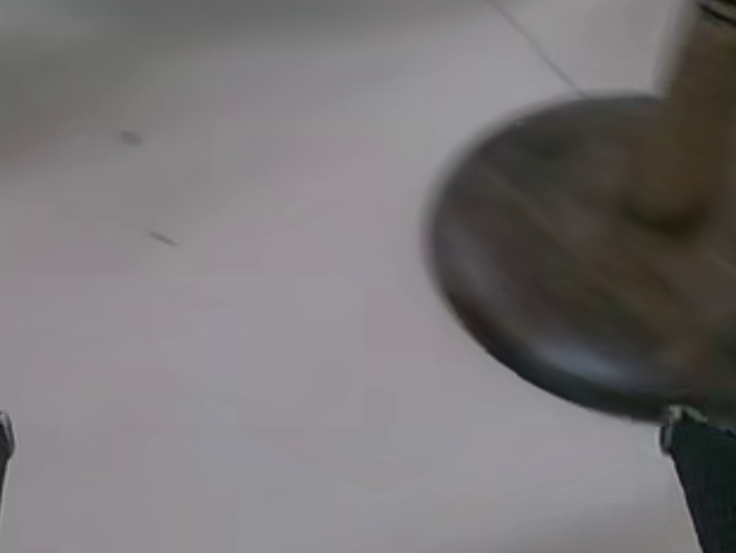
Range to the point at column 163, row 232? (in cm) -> About 28.7 centimeters
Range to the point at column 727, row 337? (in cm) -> About 26.0 centimeters
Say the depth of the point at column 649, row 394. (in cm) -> About 24.8 centimeters
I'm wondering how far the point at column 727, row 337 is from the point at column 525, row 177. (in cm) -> About 7.4 centimeters
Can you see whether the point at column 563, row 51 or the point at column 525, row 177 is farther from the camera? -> The point at column 563, row 51
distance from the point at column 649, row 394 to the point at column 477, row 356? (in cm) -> About 4.4 centimeters
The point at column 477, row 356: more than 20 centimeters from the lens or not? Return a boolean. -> True
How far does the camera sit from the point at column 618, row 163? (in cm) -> About 29.9 centimeters
